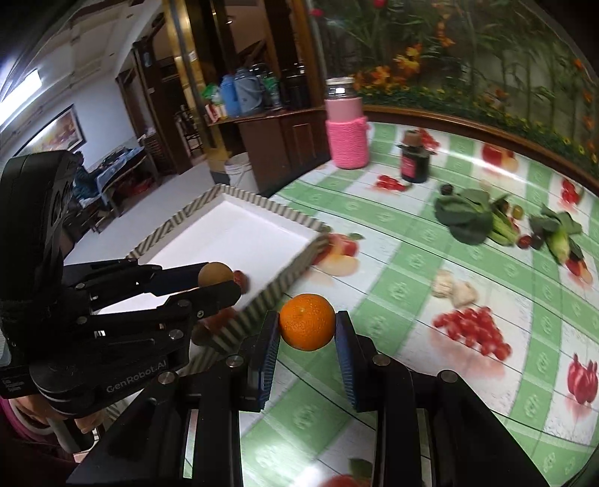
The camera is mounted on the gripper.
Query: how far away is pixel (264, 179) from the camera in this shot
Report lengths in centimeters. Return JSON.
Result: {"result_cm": 171.2}
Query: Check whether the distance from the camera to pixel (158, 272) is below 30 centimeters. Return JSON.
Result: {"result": true}
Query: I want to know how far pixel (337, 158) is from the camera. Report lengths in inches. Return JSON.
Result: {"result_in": 17.0}
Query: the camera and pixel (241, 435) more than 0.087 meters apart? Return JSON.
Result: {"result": true}
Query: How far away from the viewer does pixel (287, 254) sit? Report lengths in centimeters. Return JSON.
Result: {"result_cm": 28.6}
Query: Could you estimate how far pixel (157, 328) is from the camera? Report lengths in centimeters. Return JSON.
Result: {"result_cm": 9.4}
